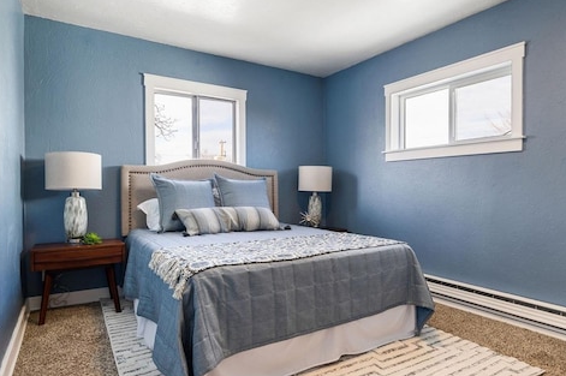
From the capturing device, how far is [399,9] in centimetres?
305

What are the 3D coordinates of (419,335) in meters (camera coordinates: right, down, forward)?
(0.96, 1.03, 2.50)

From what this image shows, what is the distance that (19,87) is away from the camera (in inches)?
119

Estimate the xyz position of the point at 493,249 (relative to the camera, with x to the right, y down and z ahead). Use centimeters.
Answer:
(174, 51, 293)

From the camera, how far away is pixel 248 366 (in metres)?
1.90

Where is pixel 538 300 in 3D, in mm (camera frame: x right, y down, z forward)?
(1896, 836, 2600)

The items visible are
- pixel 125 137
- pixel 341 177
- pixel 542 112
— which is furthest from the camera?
pixel 341 177

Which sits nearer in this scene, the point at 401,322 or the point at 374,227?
the point at 401,322

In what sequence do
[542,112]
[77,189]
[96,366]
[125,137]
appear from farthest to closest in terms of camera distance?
[125,137] > [77,189] > [542,112] > [96,366]

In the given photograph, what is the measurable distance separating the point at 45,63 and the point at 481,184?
3.93 m

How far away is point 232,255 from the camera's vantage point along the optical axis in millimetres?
2138

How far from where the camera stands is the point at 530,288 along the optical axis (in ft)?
8.73

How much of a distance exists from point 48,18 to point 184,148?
1610mm

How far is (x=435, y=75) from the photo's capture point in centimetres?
345

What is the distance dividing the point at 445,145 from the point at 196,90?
264 centimetres

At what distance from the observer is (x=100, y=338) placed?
2.62 metres

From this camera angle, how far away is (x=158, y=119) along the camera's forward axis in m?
4.03

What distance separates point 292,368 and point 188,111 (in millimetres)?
3030

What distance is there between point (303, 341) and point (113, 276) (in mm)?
1941

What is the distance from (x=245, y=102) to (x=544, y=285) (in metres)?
3.44

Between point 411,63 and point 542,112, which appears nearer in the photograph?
point 542,112

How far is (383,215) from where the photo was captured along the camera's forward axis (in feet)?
13.2

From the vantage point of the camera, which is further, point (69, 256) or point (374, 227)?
point (374, 227)
